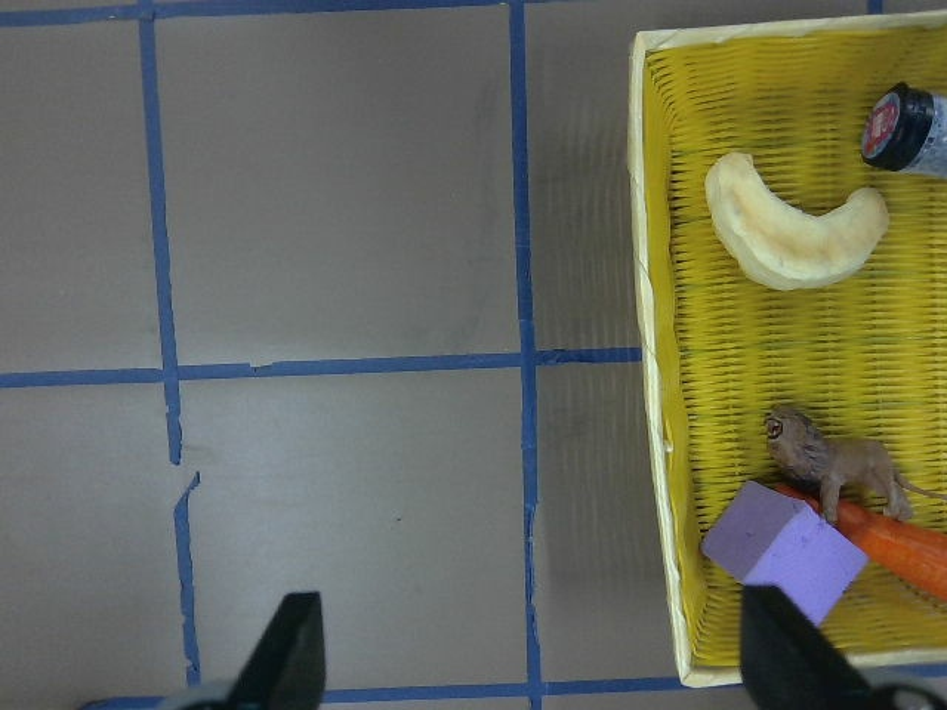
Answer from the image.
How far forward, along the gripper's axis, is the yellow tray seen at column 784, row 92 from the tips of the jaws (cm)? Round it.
Around 30cm to go.

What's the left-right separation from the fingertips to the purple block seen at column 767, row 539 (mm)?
Probably 158mm to the right.

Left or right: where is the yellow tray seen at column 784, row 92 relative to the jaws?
Looks like right.

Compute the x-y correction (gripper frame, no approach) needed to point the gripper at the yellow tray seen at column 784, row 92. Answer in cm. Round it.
Move 18cm to the right and 20cm up.

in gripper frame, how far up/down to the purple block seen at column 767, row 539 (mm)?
Move 76mm down.

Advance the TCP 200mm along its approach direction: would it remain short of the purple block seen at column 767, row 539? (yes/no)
Yes

